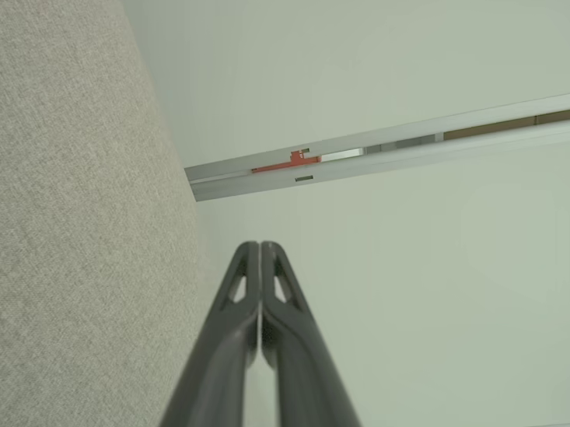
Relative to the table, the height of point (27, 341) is 0 cm.
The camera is 16 cm above the table.
